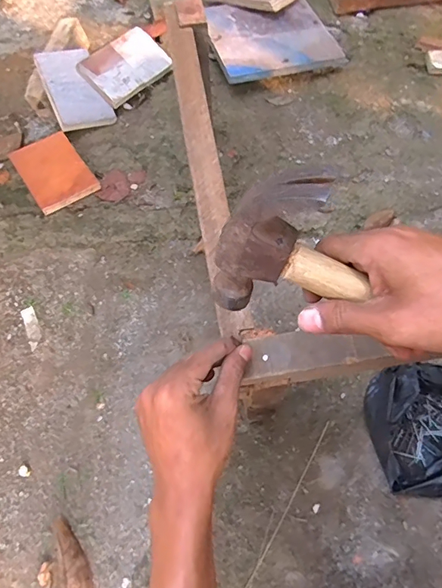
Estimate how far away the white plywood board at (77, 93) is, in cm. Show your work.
Edges: (58, 51), (90, 128)
True span ≈ 16.6 cm
Apparent span = sqrt((90 - 58)^2 + (128 - 51)^2) = 83 px
Focal length ≈ 440 px
Distance from the camera = focal length * true span / apparent span = 440 * 16.6 / 83 = 88.0 cm
